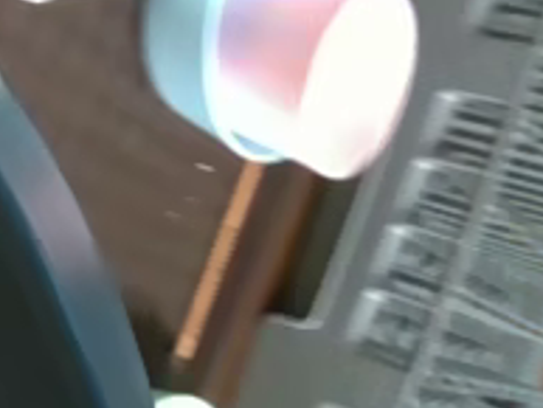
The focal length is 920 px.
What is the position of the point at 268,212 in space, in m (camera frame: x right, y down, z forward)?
(-0.004, 0.006, 0.518)

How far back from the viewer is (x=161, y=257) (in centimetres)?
44.5

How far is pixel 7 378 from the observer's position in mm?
107

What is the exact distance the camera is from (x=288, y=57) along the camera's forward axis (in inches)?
13.83

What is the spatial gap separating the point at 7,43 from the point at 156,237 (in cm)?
13.7

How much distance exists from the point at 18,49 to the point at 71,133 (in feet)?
0.154

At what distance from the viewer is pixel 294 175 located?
53.2 centimetres

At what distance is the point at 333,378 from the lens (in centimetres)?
52.6

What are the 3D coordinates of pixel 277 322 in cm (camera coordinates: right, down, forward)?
(0.2, 7.1, 54.5)

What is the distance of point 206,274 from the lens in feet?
1.575

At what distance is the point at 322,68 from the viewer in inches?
13.95

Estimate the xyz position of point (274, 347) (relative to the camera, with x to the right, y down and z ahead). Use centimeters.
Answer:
(0.0, 8.6, 54.2)

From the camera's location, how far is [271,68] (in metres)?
0.355

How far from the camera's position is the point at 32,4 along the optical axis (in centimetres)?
33.7
